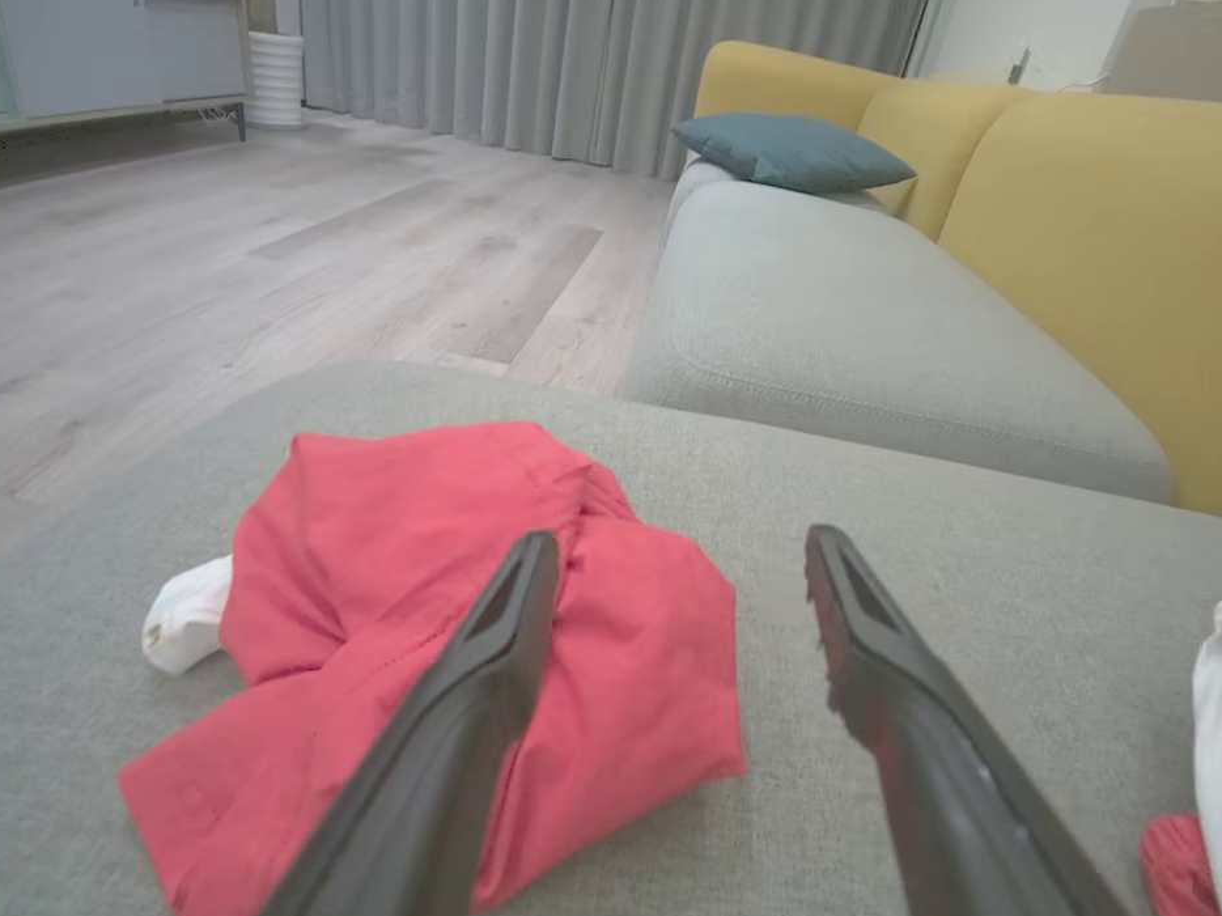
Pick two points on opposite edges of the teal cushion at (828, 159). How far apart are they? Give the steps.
Actual size ≈ 64.5 cm
Edges: (673, 128), (914, 176)
Apparent size = sqrt((914 - 673)^2 + (176 - 128)^2) = 246 px
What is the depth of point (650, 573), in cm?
19.7
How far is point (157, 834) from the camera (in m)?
0.16
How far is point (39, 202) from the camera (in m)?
1.51
